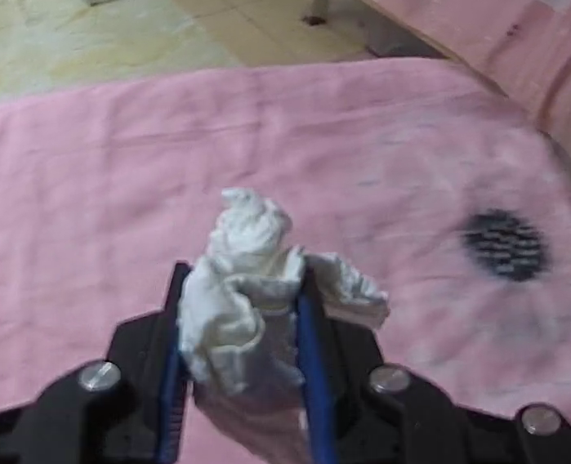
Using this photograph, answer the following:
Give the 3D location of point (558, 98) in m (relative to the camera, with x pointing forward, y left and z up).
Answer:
(1.105, -0.696, 0.311)

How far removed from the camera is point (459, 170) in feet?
0.925

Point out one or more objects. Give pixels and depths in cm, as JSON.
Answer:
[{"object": "crumpled white tissue", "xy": [252, 296], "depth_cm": 10.2}]

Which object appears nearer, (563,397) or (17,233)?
(563,397)

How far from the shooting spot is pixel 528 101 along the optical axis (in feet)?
3.841

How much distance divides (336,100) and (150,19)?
169.7 cm

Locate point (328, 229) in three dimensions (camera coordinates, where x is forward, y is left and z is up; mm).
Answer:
(247, -21, 1)

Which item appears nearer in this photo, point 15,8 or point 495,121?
point 495,121

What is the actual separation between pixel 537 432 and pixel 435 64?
308mm

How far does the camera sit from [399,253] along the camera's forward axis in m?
0.242

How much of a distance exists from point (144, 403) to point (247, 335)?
25 millimetres

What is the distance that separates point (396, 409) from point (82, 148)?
23.8 cm

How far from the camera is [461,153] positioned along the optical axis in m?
0.290

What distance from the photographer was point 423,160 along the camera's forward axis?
0.929 feet

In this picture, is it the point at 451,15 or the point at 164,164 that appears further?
the point at 451,15

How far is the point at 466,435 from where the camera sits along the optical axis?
0.073m

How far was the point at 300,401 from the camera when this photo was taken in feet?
0.315

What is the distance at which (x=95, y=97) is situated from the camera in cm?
28.2
